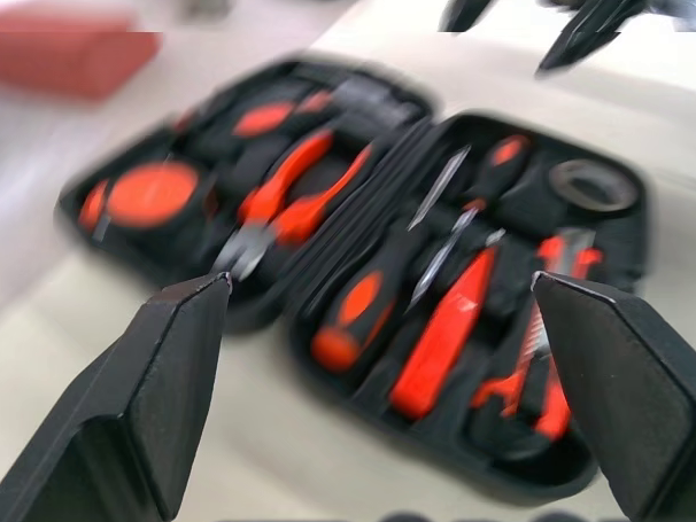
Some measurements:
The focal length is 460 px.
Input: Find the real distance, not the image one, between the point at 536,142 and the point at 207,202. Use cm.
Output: 22.2
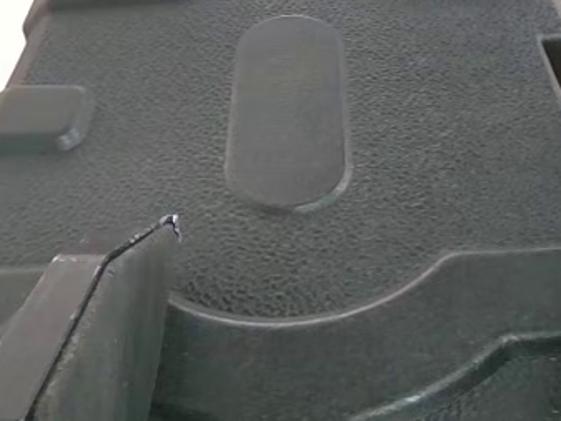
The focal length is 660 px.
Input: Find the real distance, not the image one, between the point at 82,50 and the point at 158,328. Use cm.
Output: 8.4
